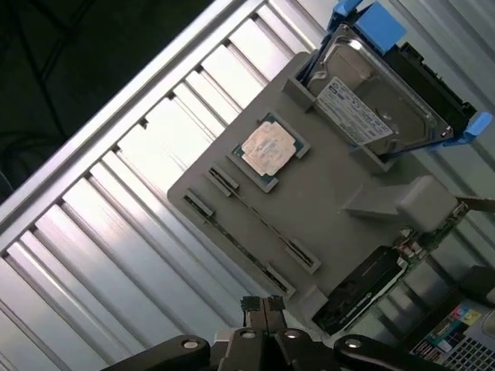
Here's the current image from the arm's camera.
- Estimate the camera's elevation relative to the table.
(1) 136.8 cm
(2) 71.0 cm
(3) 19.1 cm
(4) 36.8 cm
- 4
